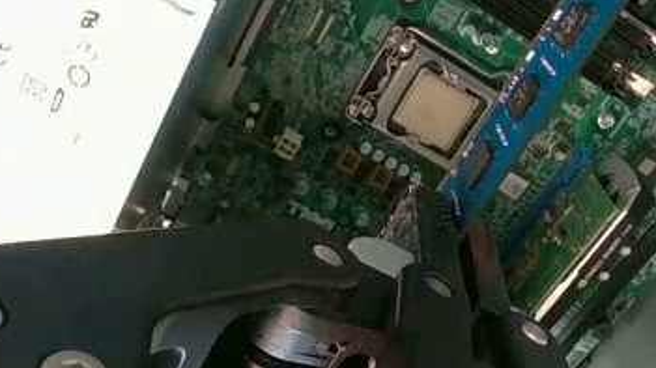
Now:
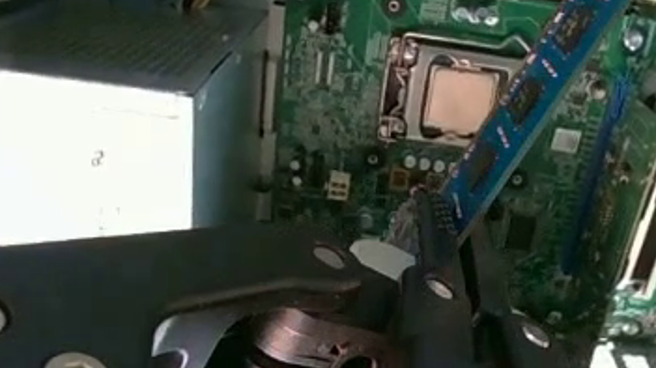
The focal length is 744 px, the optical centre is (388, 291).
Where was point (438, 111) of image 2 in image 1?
[411, 111]
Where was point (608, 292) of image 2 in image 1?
hidden
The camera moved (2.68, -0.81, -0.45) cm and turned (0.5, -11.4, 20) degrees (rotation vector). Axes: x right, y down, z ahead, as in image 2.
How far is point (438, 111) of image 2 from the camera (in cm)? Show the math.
In image 1: (411, 111)
Lens distortion: small
Corrected for the turn = (411, 111) rotated by (-0.5, 11.4, -20) degrees = (495, 92)
Shift in x = 495 - 438 = 57 px
Pixels from centre = 495 - 388 = 107 px
Depth = (focal length * move right - pixels from centre * move ahead) / shift = (744 * 2.68 - 107 * (-0.45)) / 57 = (1993.92 - (-48.15)) / 57 = 2042.07 / 57 = 35.8 cm
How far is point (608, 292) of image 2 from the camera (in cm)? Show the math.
In image 1: hidden, so can't triangulate
Estimated depth: about 33.3 cm
